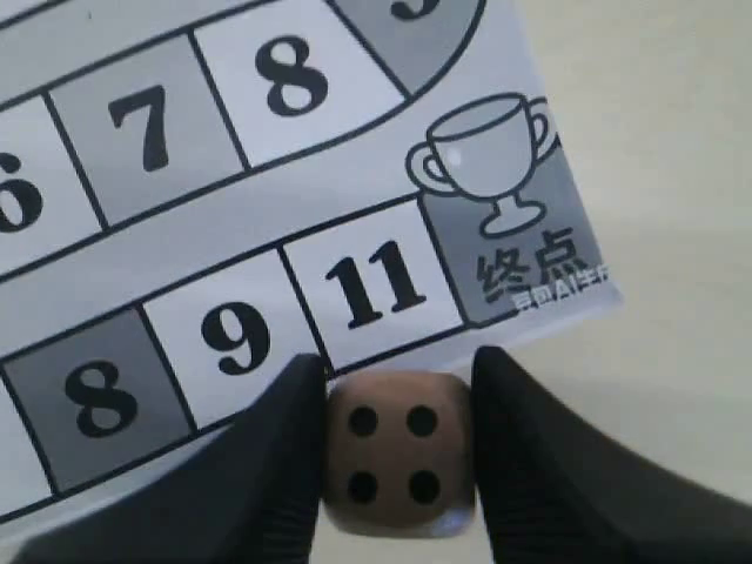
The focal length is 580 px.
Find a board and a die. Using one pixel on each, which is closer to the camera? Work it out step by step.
Board: at (247, 185), depth ≈ 17.8 cm
Die: at (401, 482), depth ≈ 10.7 cm
Comparison: 10.7 < 17.8
Closer to the camera: die
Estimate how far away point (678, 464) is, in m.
0.195
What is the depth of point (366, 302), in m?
0.184
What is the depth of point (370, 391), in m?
0.113
